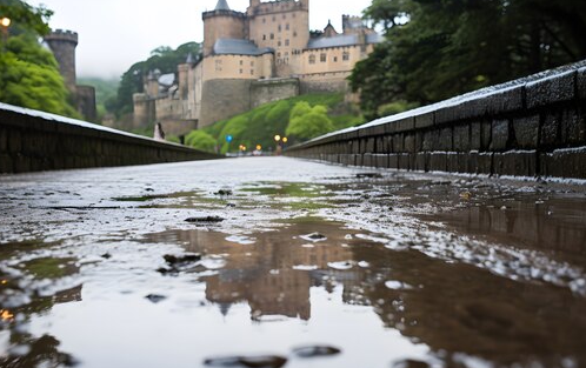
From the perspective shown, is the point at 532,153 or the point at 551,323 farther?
the point at 532,153

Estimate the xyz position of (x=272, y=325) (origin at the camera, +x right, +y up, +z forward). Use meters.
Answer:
(-0.03, -0.24, 0.89)

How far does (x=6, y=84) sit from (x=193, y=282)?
42.8 m

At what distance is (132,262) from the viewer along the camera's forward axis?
56.4 inches

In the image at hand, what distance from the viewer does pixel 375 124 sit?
11.6m

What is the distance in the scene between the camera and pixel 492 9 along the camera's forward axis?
14.8 metres

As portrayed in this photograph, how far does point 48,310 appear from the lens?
0.99 meters

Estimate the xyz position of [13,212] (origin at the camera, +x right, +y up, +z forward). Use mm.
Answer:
(-1453, -147, 2753)

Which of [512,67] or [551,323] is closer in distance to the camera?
[551,323]

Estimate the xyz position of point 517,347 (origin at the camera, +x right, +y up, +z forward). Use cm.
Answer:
(31, -23, 73)

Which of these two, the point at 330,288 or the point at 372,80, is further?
the point at 372,80

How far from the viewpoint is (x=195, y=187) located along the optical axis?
17.1 feet

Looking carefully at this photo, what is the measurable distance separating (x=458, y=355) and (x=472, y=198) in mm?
3028

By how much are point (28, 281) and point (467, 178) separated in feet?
18.6

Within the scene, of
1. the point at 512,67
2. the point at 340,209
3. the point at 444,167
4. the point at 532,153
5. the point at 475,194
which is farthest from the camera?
the point at 512,67

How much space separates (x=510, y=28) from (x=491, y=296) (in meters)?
16.1

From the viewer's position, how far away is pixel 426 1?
15.7m

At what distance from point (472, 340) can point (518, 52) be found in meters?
21.2

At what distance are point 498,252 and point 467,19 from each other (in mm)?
15616

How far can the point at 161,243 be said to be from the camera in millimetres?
1749

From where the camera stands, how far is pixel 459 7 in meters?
15.2

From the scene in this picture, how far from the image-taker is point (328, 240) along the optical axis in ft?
5.95

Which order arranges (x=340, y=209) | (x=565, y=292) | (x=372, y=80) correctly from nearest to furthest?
(x=565, y=292)
(x=340, y=209)
(x=372, y=80)
